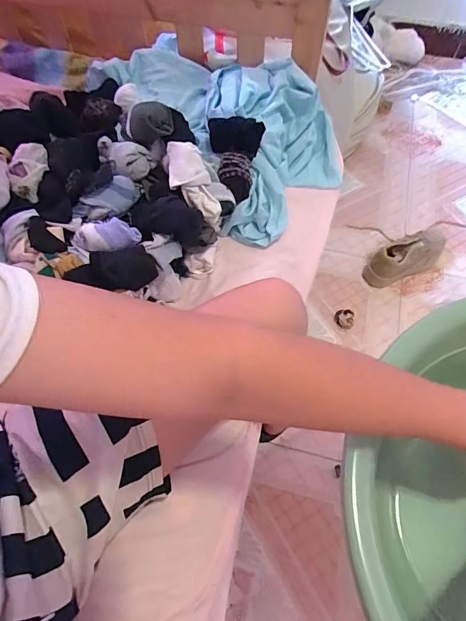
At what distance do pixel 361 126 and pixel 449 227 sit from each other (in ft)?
1.51

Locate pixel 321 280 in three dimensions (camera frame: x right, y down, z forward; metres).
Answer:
(0.270, -0.092, 1.198)

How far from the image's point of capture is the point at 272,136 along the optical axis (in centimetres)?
77.1

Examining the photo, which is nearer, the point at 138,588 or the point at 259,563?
the point at 138,588

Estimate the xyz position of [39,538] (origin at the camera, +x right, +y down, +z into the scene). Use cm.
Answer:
(-20.7, 24.4, 42.1)

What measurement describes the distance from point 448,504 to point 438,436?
0.24 metres

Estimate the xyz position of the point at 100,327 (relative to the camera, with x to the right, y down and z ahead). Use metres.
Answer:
(-0.077, 0.010, 0.229)

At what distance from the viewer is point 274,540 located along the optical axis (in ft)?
2.76

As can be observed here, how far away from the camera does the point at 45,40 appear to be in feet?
3.92

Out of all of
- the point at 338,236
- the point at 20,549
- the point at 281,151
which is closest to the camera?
the point at 20,549

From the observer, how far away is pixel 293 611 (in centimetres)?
78.0

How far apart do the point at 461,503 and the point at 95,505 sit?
0.45 metres

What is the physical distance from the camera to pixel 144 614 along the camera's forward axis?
0.49 meters

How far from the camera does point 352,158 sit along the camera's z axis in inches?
57.15

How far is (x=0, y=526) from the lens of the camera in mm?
383

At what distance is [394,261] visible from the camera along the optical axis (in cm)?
112.7

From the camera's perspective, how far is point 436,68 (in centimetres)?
167.4

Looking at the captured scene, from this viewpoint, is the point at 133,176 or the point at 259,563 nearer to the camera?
the point at 133,176

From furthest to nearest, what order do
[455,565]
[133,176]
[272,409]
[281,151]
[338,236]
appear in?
1. [338,236]
2. [281,151]
3. [133,176]
4. [455,565]
5. [272,409]

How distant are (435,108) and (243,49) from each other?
105.7 centimetres

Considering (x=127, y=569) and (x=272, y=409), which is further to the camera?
(x=127, y=569)

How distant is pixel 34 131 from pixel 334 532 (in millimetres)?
1041

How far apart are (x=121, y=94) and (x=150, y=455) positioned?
2.377ft
